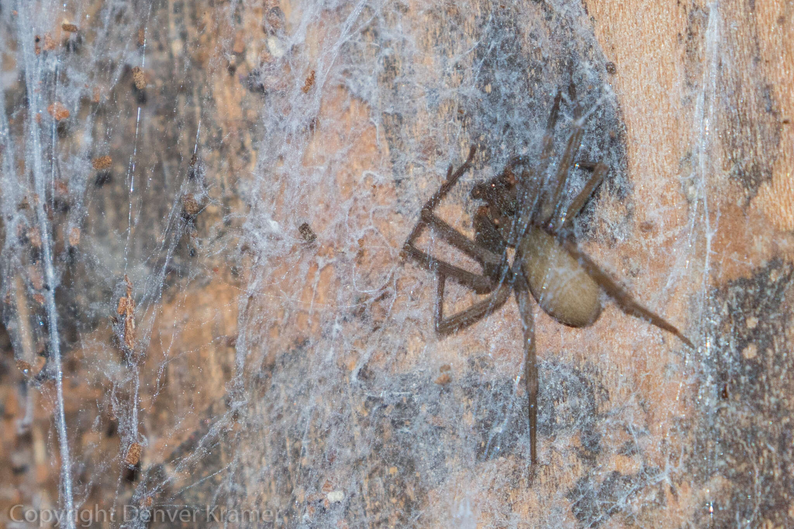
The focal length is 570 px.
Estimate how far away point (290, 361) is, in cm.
4.5
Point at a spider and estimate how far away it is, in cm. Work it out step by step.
Location: (534, 254)
Edge pixels: (511, 158), (537, 460)
Size in pixels = sqrt((537 - 511)**2 + (460 - 158)**2) = 303 px
Physical size ~ 2.2 cm
Depth = focal length * physical size / size in pixels = 570 * 2.2 / 303 = 4.1 cm
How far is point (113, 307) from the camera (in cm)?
4.7
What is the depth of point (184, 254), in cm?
4.6
